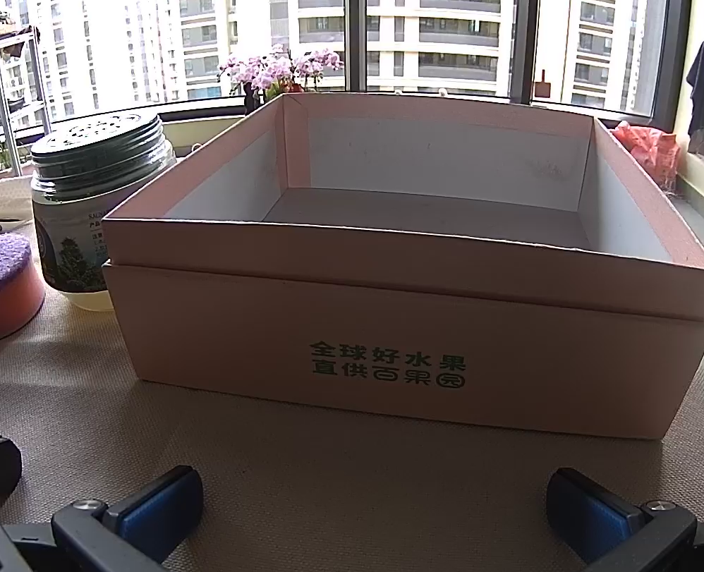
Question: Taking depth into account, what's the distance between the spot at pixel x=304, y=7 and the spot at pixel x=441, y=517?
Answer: 2.217 meters.

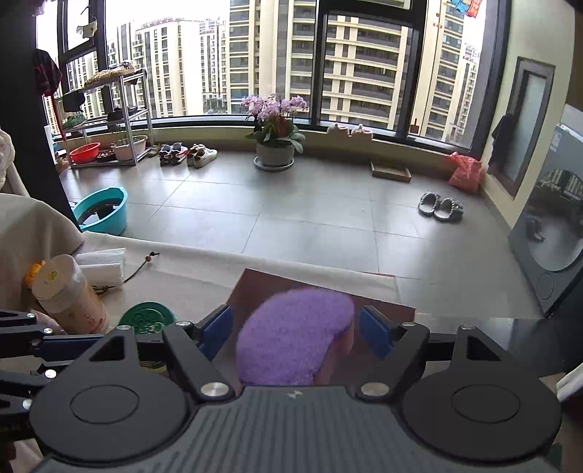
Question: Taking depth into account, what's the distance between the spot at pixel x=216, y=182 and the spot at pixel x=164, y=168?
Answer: 0.538 meters.

